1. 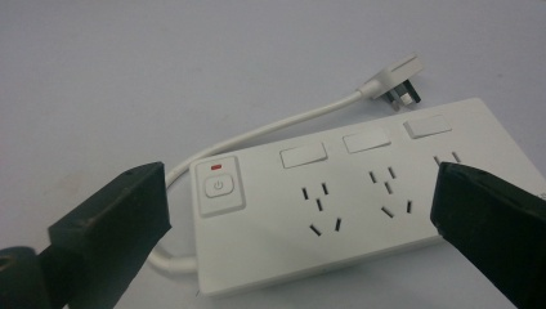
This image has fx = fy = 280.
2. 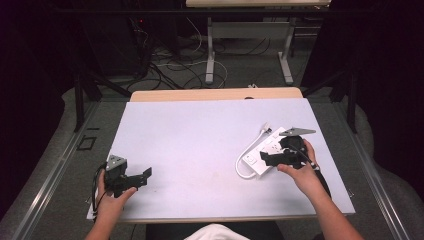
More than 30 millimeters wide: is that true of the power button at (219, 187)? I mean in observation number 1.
No

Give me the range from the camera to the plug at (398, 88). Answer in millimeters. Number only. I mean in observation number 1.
218

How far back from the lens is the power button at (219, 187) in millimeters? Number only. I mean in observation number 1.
177

